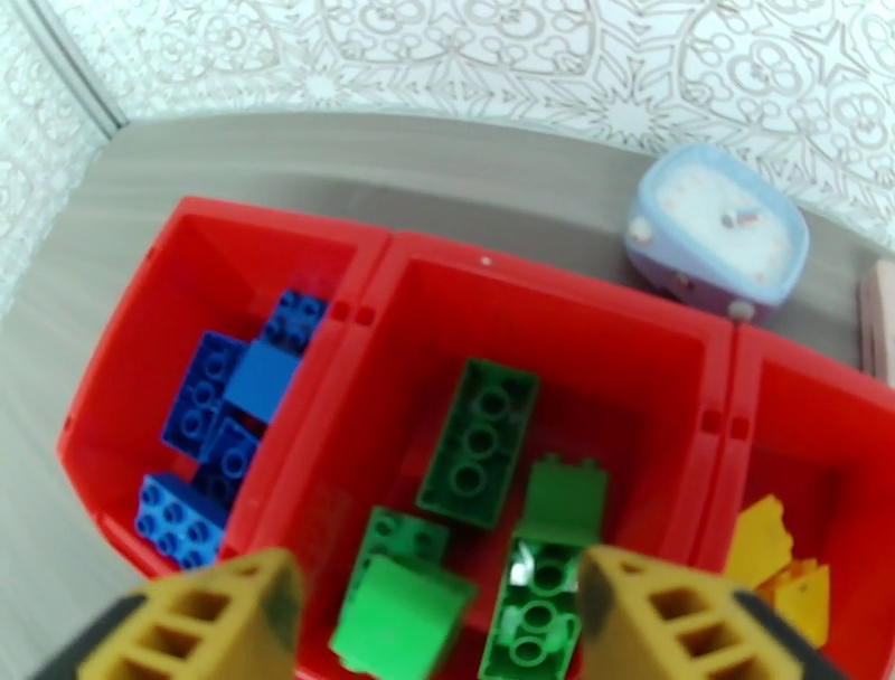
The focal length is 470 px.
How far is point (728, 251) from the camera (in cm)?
18.4
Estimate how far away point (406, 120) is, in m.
0.301
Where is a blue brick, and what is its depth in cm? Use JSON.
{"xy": [185, 525], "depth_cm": 16.1}
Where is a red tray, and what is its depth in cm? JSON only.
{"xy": [809, 440], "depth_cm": 14.9}
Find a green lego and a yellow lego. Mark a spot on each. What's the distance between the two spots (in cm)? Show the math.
Green lego: at (464, 487), depth ≈ 17.6 cm
Yellow lego: at (760, 554), depth ≈ 13.1 cm
Difference in the image plane ≈ 11.6 cm
Depth difference = 17.6 − 13.1 = 4.5 cm
Total distance = √(difference in the image plane² + depth difference²) = √(11.6² + 4.5²) = 12.4 cm
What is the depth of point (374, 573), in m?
0.140
